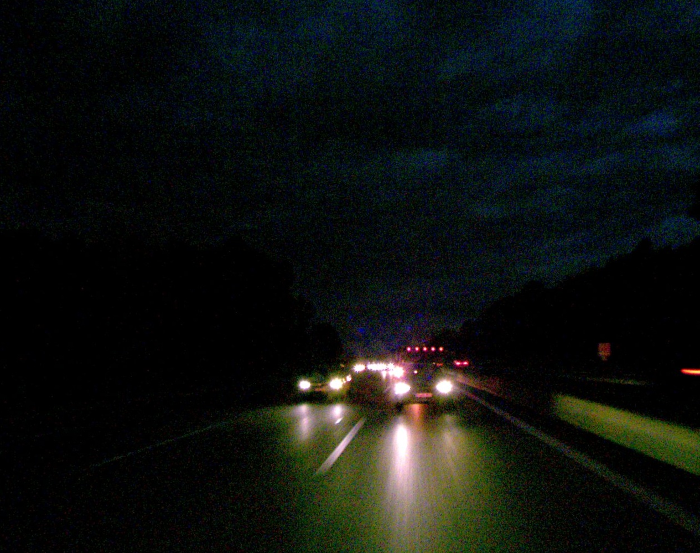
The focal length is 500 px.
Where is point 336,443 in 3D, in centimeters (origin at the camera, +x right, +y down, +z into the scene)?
(-31, 339, 1003)

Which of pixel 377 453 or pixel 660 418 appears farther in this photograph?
pixel 377 453

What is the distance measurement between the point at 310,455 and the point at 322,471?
4.74 feet

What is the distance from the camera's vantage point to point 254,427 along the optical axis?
13149mm

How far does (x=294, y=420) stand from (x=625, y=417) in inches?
364

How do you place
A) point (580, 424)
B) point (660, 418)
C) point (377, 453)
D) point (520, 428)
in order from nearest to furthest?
point (660, 418)
point (377, 453)
point (580, 424)
point (520, 428)

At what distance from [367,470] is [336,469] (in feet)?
1.62

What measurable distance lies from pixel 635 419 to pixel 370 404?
12.2m

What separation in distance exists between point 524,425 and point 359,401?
10.3 metres

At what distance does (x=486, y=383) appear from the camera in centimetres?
2349

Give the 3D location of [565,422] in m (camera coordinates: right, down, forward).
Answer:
(4.83, 3.22, 10.58)

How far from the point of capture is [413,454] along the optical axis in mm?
8392

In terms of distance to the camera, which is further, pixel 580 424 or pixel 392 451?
pixel 580 424

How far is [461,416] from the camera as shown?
13.6 metres

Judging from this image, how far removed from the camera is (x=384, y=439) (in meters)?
10.3

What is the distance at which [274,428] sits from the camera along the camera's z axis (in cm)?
1277

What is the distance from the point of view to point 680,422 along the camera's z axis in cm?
605

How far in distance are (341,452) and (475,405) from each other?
29.3 feet

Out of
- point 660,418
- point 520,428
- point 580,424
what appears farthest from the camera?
point 520,428

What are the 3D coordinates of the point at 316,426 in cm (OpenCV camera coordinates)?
(-92, 392, 1303)

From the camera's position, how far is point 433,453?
847 cm

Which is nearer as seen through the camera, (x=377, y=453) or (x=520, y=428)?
(x=377, y=453)

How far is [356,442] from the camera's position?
10.1m
